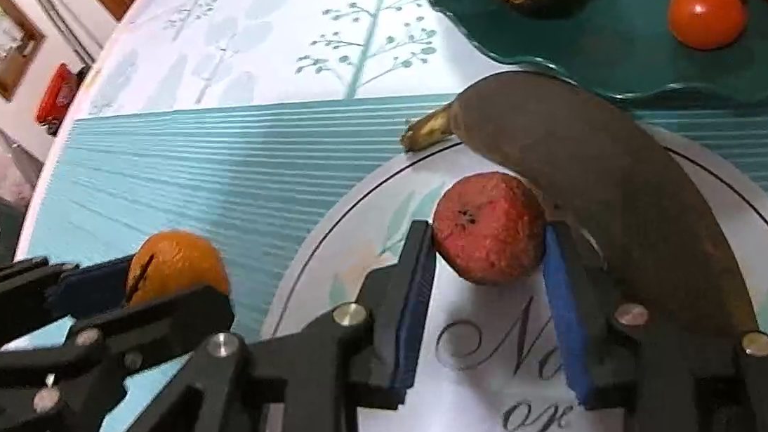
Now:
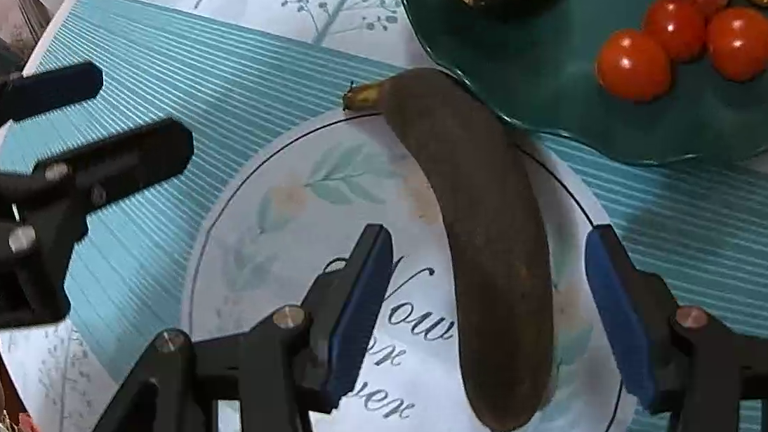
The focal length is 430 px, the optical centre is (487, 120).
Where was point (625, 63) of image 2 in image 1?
[700, 9]
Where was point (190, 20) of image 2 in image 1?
[197, 116]
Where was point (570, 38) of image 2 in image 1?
[627, 13]
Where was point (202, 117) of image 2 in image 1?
[240, 212]
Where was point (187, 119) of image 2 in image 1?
[224, 219]
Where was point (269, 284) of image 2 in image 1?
hidden
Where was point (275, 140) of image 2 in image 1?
[330, 211]
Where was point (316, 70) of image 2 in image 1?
[358, 124]
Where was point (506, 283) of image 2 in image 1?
[690, 266]
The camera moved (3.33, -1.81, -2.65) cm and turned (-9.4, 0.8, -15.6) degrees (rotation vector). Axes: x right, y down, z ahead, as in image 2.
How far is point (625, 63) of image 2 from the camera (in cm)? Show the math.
In image 1: (700, 9)
Lens distortion: too large to triangulate
Depth ≈ 15.9 cm
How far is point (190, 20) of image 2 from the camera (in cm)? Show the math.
In image 1: (197, 116)
Lens distortion: too large to triangulate
Depth ≈ 24.1 cm
